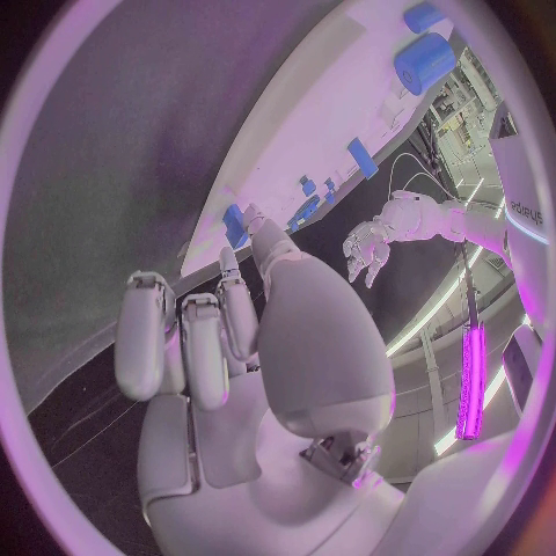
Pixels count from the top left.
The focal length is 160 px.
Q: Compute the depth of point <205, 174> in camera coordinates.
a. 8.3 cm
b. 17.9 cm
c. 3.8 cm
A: a.
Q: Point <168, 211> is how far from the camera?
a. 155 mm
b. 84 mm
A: b.
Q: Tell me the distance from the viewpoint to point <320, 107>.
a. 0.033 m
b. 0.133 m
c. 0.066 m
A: c.
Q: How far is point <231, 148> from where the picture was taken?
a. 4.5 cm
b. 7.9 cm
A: b.
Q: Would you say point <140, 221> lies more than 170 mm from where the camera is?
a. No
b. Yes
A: a.
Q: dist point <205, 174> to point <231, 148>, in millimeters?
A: 20 mm
